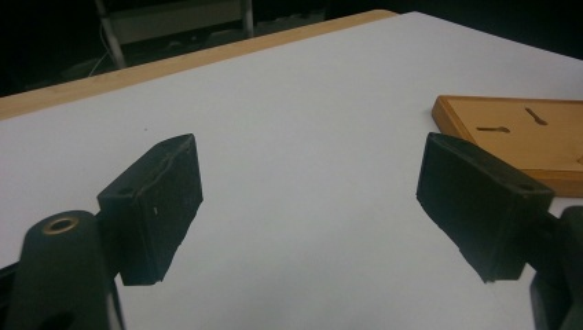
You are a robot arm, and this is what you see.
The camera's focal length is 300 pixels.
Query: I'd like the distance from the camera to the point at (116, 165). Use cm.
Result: Approximately 24.8 cm.
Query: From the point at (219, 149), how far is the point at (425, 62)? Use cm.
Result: Approximately 33.0 cm.
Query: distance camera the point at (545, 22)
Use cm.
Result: Approximately 71.9 cm.
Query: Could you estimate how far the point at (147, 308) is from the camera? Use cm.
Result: Approximately 16.4 cm.
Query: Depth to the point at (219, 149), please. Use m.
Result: Approximately 0.269 m.
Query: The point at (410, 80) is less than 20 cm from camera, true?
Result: No.
